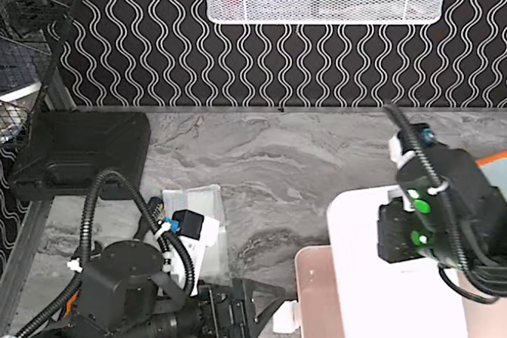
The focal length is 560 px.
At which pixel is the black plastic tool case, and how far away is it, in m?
(108, 152), 1.093 m
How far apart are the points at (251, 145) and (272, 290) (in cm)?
57.3
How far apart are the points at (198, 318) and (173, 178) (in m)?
0.56
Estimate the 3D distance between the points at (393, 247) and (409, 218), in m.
0.04
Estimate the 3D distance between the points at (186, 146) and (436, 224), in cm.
76.3
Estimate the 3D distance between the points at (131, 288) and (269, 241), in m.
0.53
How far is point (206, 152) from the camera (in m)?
1.15
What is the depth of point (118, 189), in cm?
104.4
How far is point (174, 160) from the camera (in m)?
1.15
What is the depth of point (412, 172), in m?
0.51
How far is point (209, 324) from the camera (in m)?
0.59
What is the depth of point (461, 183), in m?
0.48
